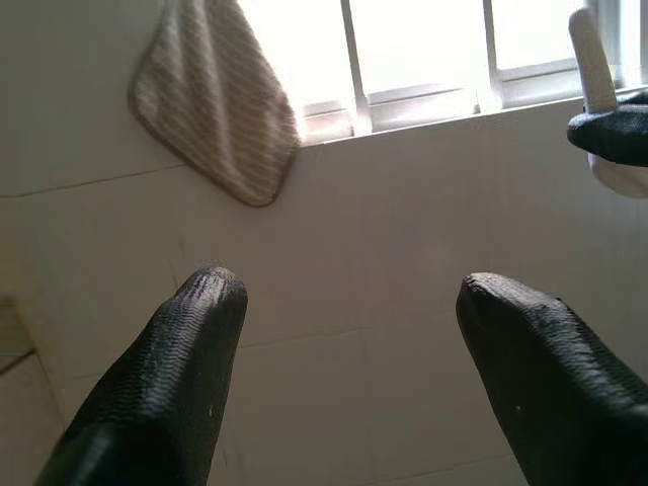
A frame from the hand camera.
the surface at 335,317 range from camera - 50.1 cm
depth separation the surface at 550,108 to the surface at 357,410 - 8.5 cm
greater camera distance (the surface at 116,375, the surface at 295,126) - the surface at 295,126
direct distance the surface at 116,375–the surface at 335,317 - 44.9 cm
the surface at 209,423 depth estimate - 7.3 cm
depth to the surface at 269,176 - 44.7 cm
est. distance the surface at 550,108 to the surface at 269,176 - 31.6 cm
the surface at 295,126 distance from the surface at 357,410 - 36.4 cm
